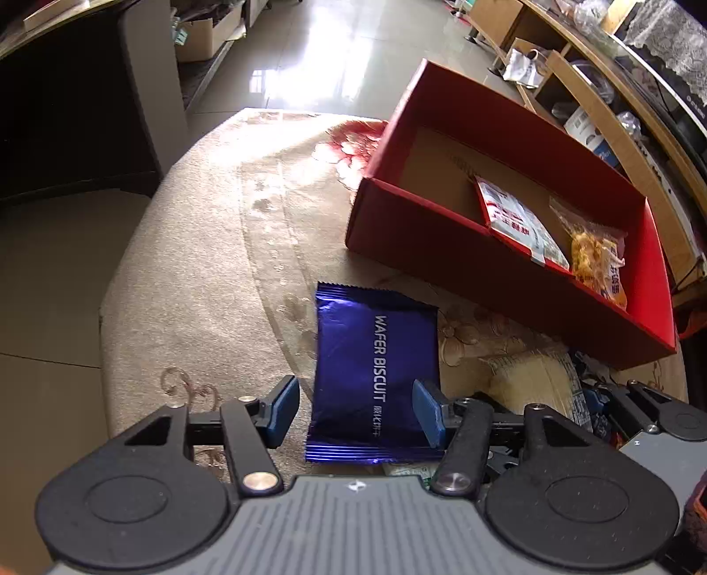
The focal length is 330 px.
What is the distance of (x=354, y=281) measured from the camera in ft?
0.69

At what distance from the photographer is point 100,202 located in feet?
1.25

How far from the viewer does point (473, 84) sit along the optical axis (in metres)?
0.23

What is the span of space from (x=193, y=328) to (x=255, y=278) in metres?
0.05

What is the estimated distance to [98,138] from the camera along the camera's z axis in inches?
10.50

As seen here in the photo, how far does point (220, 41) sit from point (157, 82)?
400 mm

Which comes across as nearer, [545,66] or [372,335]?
[372,335]

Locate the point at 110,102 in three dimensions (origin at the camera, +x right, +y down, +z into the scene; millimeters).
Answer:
(-268, -223, 227)

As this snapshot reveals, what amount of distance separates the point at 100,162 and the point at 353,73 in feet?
2.42

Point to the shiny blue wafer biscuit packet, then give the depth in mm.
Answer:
(376, 372), 178 mm

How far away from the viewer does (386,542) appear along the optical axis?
44 millimetres

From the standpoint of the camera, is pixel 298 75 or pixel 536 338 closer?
pixel 536 338

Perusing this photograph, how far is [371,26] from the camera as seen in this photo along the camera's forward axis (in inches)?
38.08

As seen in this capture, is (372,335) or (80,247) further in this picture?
(80,247)

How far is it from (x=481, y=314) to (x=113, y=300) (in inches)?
10.21

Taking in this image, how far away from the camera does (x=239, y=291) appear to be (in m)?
0.19

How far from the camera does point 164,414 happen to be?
0.268ft

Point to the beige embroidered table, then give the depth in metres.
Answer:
[199,266], 0.193 metres

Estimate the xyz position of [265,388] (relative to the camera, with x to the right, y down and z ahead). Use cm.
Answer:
(-5.2, 4.5, 17.8)
